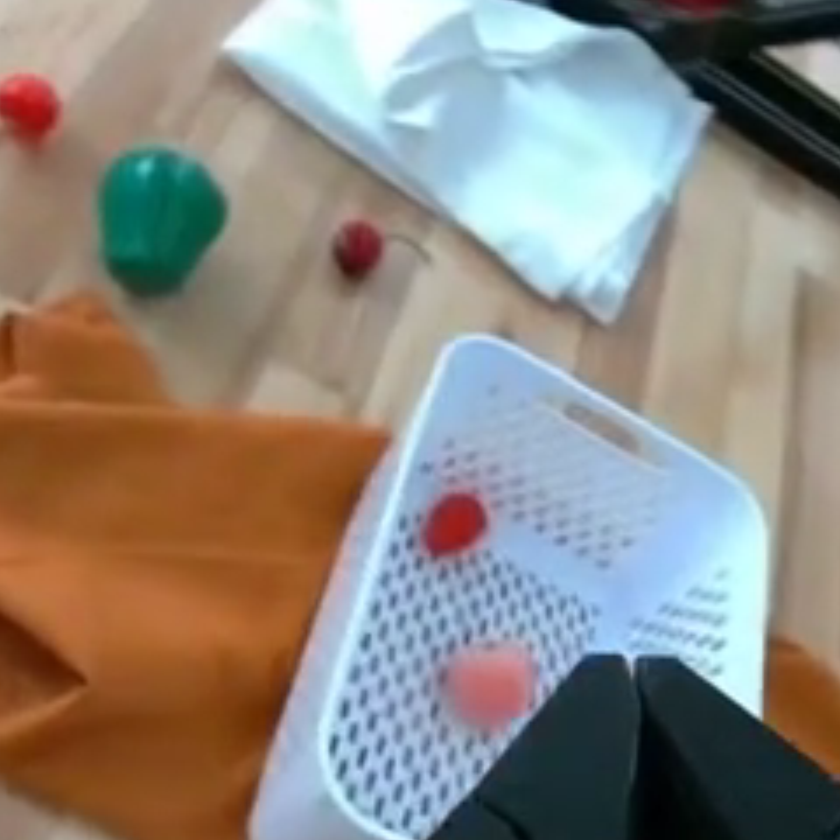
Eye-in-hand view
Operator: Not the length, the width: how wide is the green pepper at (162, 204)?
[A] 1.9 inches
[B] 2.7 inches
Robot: A
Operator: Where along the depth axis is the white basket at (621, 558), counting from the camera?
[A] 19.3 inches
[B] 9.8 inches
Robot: A
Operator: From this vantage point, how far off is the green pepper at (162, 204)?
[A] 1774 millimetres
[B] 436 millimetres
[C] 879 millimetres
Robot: B
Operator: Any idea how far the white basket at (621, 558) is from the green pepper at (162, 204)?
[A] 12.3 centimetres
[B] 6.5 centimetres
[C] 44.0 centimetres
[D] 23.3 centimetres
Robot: D
